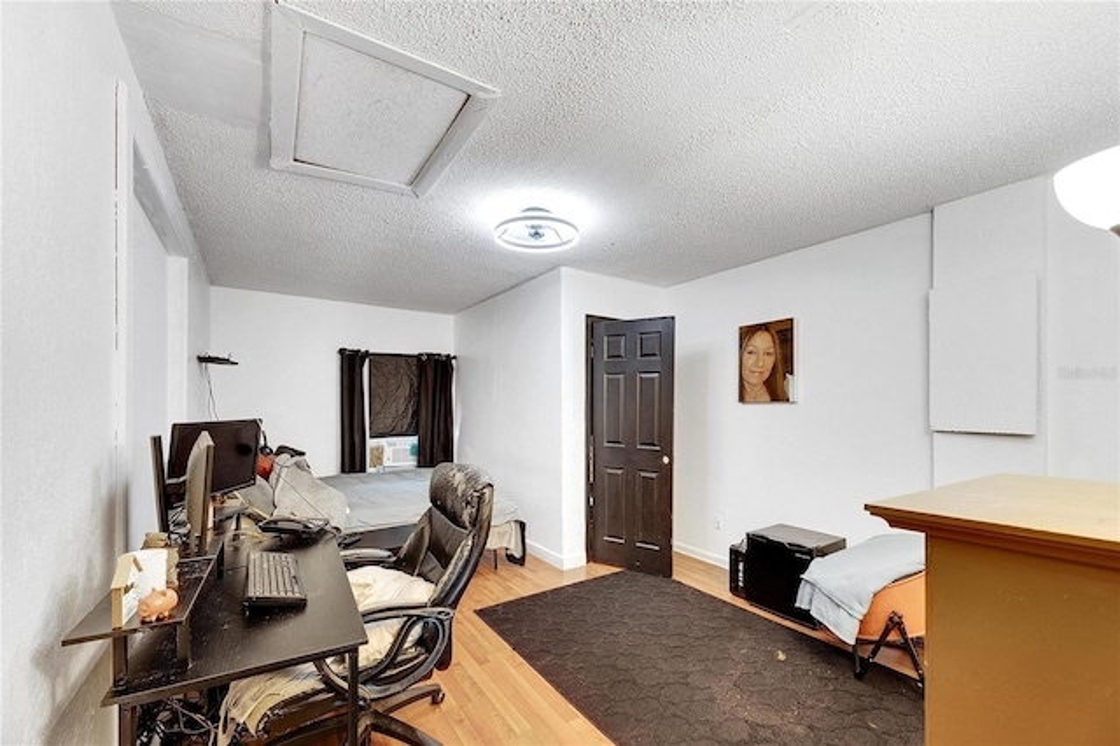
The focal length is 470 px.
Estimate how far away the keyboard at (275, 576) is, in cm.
144.5
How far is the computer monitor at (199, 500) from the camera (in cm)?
140.7
